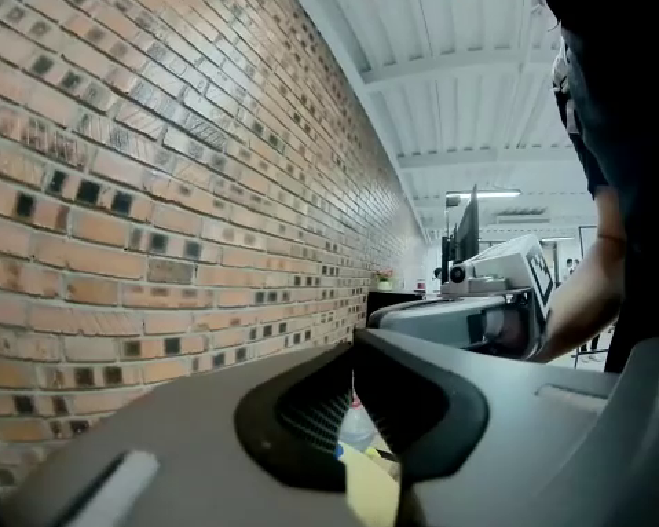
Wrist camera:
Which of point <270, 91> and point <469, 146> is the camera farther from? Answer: point <469, 146>
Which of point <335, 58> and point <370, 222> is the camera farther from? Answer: point <370, 222>
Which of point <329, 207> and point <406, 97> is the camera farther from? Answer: point <406, 97>
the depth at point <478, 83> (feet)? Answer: roughly 4.2ft
